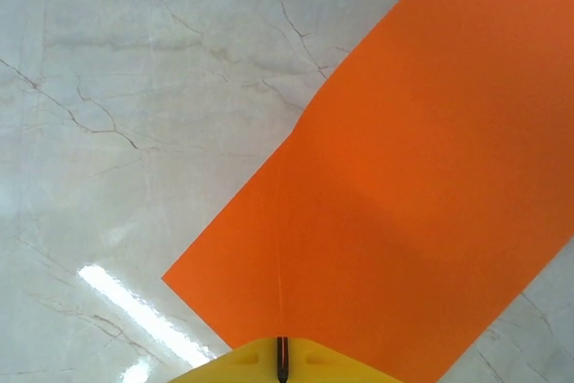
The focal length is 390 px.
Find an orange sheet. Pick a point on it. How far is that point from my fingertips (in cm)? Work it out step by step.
Where the fingertips would meet: at (283, 360), depth ≈ 9.3 cm
Orange sheet: at (434, 173), depth ≈ 13.5 cm
Ahead = object depth - fingertip depth = 13.5 - 9.3 = 4.2 cm
Right of the fingertips ≈ 5.4 cm
Down from the fingertips ≈ -4.9 cm
Total distance = √(ahead² + right² + down²) = √(4.2² + 5.4² + (-4.9)²) = 8.4 cm
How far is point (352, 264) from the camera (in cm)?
13.6
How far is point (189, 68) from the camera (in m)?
0.150
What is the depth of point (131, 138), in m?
0.151
